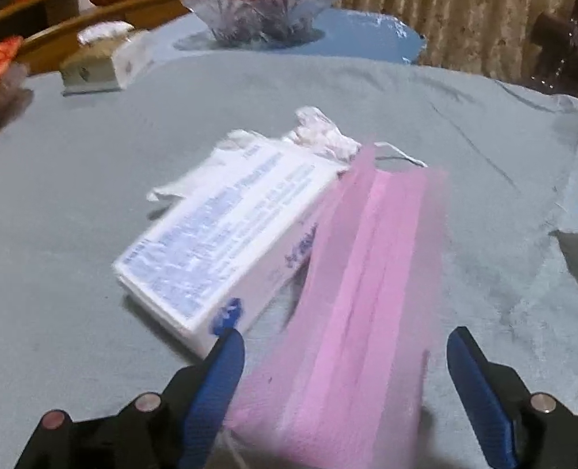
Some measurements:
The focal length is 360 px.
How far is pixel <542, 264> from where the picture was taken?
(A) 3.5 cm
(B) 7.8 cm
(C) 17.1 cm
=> C
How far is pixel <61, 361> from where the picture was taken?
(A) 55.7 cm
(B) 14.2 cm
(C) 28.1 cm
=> B
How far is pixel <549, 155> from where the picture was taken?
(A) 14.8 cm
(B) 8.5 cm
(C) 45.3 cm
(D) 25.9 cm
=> D
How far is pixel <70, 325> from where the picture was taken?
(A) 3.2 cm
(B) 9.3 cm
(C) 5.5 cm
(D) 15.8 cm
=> D
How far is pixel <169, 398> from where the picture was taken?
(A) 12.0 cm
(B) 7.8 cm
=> B
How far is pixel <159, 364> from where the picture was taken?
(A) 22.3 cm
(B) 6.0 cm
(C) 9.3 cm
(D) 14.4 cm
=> D
